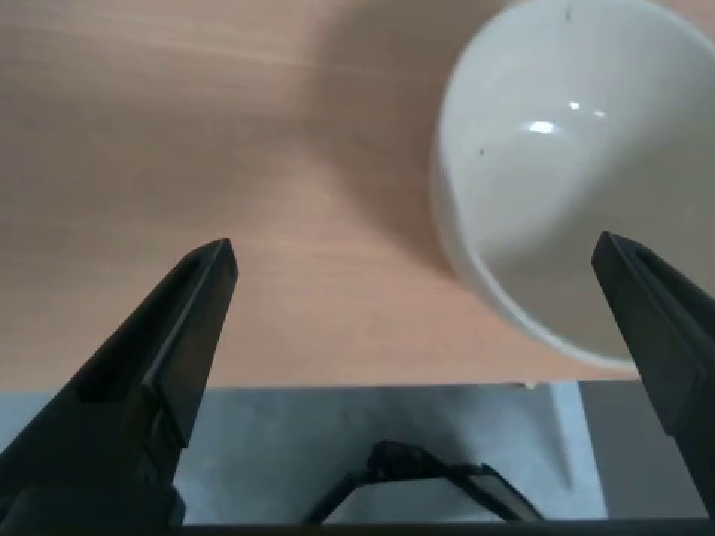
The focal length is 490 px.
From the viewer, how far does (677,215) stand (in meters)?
0.206

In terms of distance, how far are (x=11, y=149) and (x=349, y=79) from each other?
0.147 meters

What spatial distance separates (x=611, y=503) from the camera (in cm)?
98.6

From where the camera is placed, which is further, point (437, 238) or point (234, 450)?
point (234, 450)

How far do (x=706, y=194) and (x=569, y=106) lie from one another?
0.229 ft

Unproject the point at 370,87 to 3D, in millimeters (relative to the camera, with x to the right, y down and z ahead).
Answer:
(6, -87, 234)

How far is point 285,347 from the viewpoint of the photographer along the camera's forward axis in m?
0.213

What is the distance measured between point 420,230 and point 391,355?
0.060 metres

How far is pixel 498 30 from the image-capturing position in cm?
17.6

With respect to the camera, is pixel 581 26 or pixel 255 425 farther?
pixel 255 425

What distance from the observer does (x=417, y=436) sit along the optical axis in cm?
95.0

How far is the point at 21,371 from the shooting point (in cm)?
19.8

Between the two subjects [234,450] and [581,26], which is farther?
[234,450]

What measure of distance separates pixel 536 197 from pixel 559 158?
0.069 ft

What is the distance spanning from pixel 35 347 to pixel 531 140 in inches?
9.16

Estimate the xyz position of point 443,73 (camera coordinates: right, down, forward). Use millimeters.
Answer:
(43, -97, 241)

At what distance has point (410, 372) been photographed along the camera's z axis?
8.66 inches

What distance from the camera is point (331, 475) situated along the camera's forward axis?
0.913 meters

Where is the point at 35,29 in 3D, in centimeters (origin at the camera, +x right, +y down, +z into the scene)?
(-13.6, -10.1, 21.3)

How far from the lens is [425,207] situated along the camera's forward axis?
0.230 m

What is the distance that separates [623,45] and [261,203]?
0.550 ft
